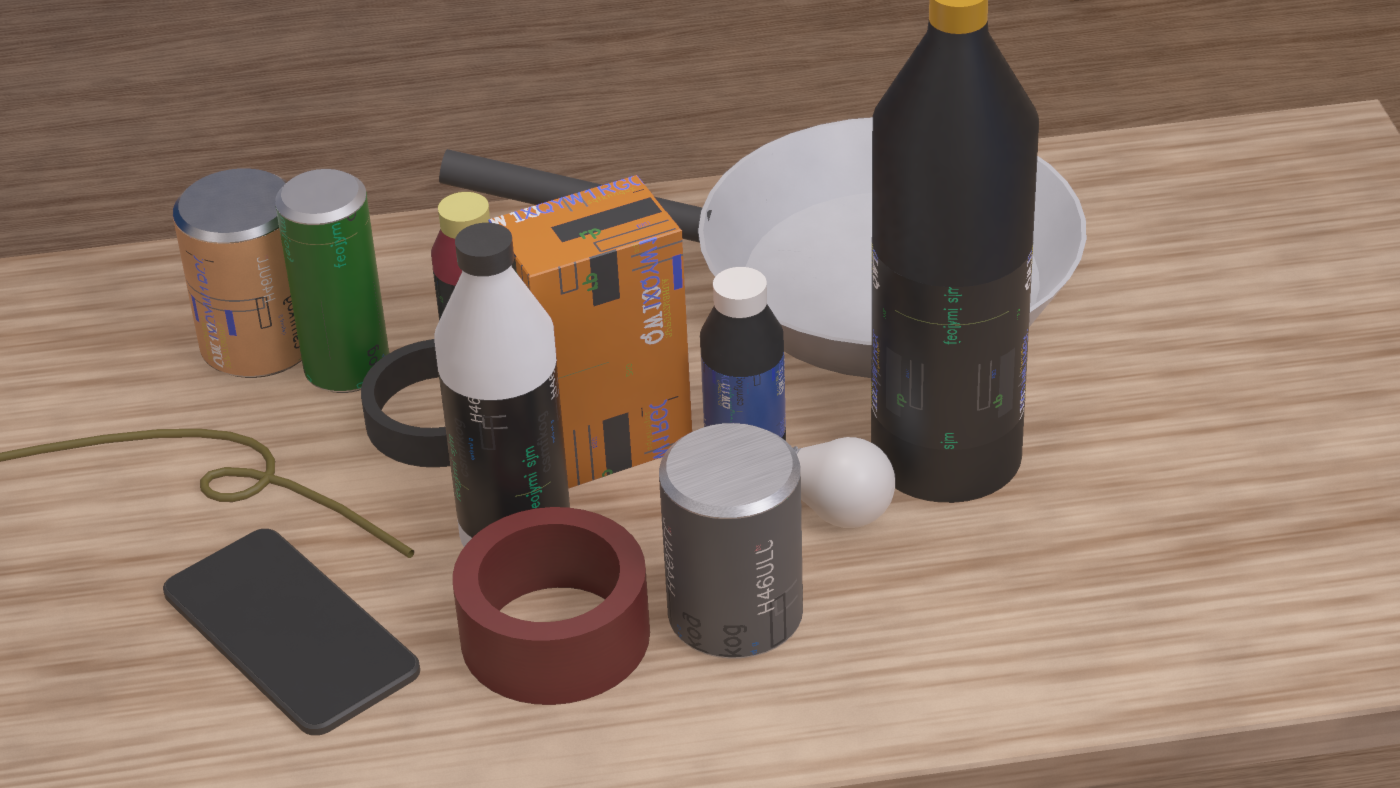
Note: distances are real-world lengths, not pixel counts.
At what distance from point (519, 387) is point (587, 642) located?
141 mm

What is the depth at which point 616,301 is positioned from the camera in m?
1.489

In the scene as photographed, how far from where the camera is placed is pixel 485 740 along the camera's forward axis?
55.36 inches

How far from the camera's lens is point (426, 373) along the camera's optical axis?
1.636 metres

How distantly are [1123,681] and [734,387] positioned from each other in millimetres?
276

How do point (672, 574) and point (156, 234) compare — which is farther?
point (156, 234)

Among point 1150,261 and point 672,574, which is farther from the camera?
point 1150,261

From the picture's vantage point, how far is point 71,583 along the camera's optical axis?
1.511m

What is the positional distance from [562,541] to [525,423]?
0.072 m

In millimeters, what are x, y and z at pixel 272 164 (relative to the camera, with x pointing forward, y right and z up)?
(2931, -466, 250)

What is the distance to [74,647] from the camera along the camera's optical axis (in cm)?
147.1

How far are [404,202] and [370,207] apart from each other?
0.119 ft

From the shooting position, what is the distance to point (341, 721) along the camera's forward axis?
141.5cm

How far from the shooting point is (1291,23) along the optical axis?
307.2cm

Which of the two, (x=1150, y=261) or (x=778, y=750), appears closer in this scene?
(x=778, y=750)

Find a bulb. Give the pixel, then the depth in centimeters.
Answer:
(846,481), 148.8 centimeters

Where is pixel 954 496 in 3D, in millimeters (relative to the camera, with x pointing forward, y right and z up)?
(1532, 145, -58)

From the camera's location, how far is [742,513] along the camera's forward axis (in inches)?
54.14
